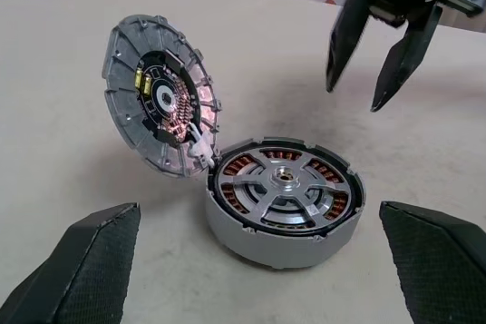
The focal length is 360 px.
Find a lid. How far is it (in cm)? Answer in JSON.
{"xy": [162, 103], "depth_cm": 17.3}
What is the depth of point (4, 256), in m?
0.166
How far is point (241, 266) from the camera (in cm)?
17.0
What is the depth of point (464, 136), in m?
0.268
